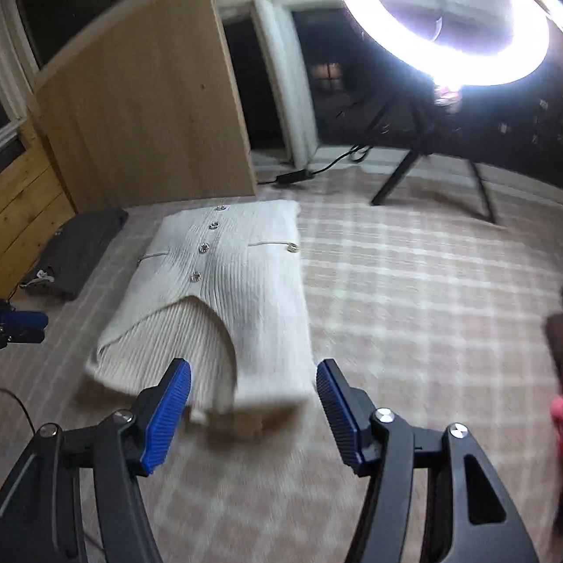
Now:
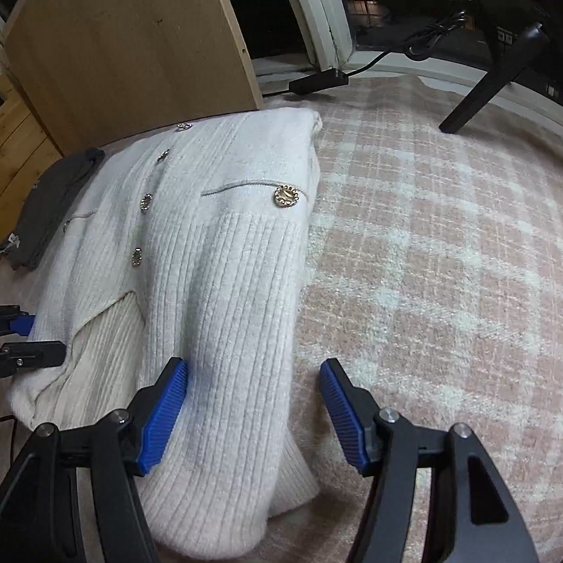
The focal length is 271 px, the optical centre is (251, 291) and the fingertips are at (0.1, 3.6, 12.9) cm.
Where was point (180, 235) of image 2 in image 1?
[241, 265]
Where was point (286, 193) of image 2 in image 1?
[289, 247]
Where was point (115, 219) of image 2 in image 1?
[180, 257]
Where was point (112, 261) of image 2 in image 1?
[177, 279]
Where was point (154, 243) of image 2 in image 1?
[225, 269]
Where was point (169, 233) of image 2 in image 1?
[233, 264]
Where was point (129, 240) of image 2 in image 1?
[190, 268]
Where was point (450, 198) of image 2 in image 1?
[372, 244]
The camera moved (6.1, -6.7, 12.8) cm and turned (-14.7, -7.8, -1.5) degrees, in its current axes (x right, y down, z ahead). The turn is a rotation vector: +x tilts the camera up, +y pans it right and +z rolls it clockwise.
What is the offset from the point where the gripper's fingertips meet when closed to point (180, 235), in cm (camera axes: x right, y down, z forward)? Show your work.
Same point in image 1: (241, 265)
Lens distortion: small
With the camera's turn undone = (241, 265) rotated by (14.7, 7.8, 1.5) degrees = (280, 191)
Shift in x = 280 − 180 = 100 px
Pixels from centre = 280 − 251 = 29 px
Depth = (focal length × move right − pixels from centre × move ahead) ÷ shift = (271 × 6.1 − 29 × 12.8) ÷ 100 = (1653.1 − 371.2) ÷ 100 = 1281.9 ÷ 100 = 12.8 cm
Right of the camera ≈ -3.5 cm
Down from the camera ≈ -2.8 cm
From the fingertips = (right, down, depth) − fingertips = (-3.5, -2.8, 12.8) − (0.1, 3.6, 12.9) = (-3.6, -6.4, -0.1) cm
Between the fingers? no
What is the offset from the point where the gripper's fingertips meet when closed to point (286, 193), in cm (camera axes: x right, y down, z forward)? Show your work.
Same point in image 1: (289, 247)
Lens distortion: small
With the camera's turn undone = (289, 247) rotated by (14.7, 7.8, 1.5) degrees = (335, 170)
Shift in x = 335 − 286 = 49 px
Pixels from centre = 335 − 251 = 84 px
Depth = (focal length × move right − pixels from centre × move ahead) ÷ shift = (271 × 6.1 − 84 × 12.8) ÷ 49 = (1653.1 − 1075.2) ÷ 49 = 577.9 ÷ 49 = 11.8 cm
Right of the camera ≈ 1.6 cm
Down from the camera ≈ -4.6 cm
From the fingertips = (right, down, depth) − fingertips = (1.6, -4.6, 11.8) − (0.1, 3.6, 12.9) = (1.5, -8.2, -1.1) cm
Between the fingers? no
